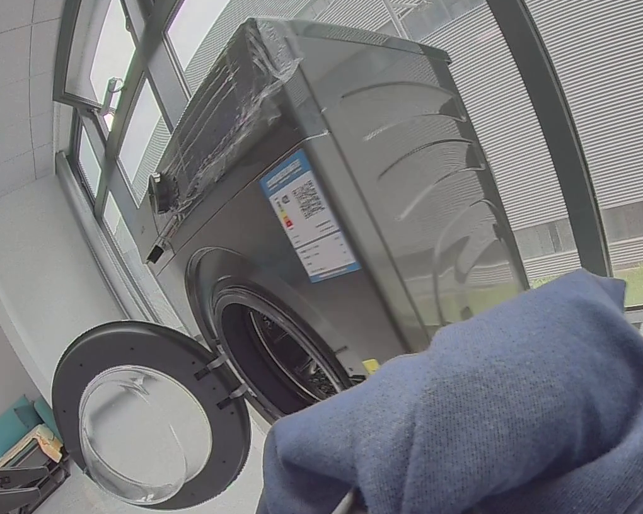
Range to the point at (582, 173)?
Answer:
Around 58.3 centimeters.
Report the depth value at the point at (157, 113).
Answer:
Around 197.6 centimeters.
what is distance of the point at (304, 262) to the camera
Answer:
Around 31.4 centimeters.
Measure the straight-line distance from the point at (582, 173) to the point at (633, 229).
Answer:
Around 28.7 centimeters.
